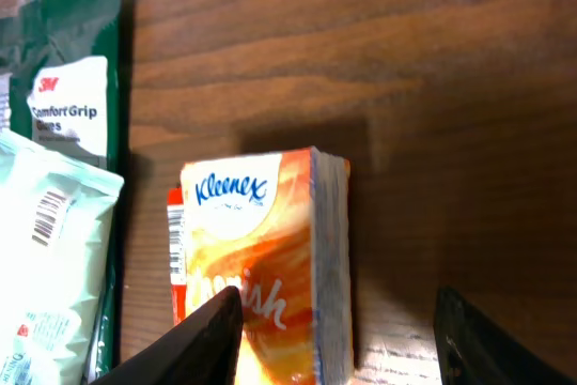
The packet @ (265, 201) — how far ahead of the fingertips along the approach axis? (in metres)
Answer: Still 0.013m.
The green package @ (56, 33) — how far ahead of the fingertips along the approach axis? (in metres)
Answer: Still 0.130m.
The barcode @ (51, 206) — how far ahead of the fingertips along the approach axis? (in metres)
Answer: Still 0.062m.
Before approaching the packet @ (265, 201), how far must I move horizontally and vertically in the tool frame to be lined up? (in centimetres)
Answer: In the gripper frame, pointing the fingers straight at the packet @ (265, 201) calls for a shift of 1.9cm left and 2.9cm up.
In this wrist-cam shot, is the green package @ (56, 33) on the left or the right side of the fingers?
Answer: Left, no doubt.
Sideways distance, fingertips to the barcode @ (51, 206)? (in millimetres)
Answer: Approximately 125mm left.
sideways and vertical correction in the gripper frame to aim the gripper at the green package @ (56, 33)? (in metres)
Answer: It's 0.151m left and 0.071m up in the gripper's frame.
